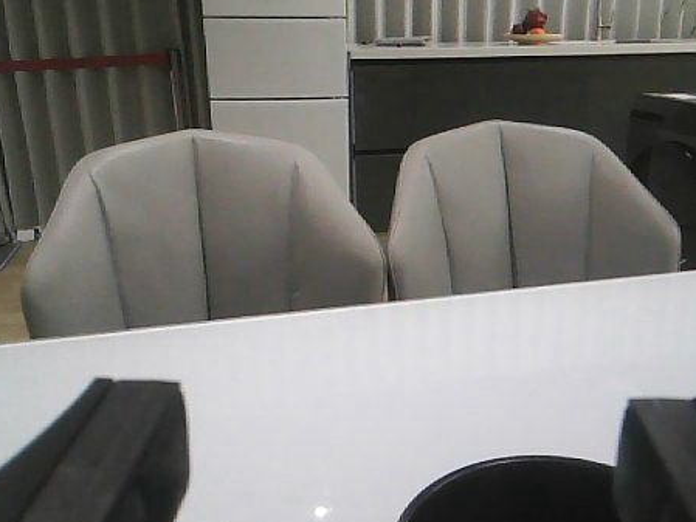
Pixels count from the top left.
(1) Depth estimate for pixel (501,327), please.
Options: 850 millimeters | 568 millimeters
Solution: 850 millimeters
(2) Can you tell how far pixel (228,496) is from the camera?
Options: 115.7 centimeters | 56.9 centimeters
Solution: 56.9 centimeters
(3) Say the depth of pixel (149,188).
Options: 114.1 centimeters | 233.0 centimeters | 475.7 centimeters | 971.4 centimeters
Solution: 114.1 centimeters
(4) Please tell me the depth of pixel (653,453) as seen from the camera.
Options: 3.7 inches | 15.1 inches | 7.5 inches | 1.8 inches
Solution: 3.7 inches
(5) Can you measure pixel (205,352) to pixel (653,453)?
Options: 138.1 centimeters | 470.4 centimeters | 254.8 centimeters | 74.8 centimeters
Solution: 74.8 centimeters
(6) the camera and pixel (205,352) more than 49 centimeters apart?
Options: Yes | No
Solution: Yes
